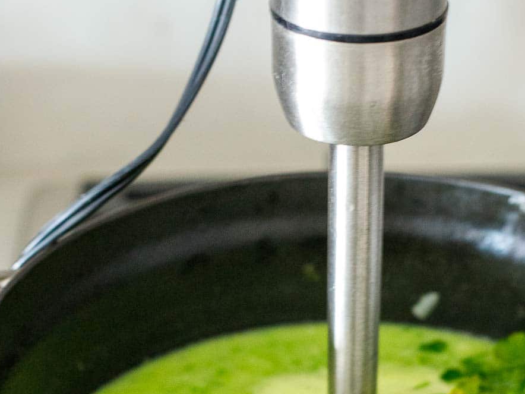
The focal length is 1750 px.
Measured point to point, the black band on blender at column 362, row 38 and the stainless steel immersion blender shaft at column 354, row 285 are 12.1 centimetres apart.
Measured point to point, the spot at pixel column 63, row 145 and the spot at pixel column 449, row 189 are 30.8 centimetres apart.
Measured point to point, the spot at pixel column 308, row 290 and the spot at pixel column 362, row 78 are 24.3 centimetres apart.
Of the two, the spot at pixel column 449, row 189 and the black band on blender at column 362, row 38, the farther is the spot at pixel column 449, row 189.
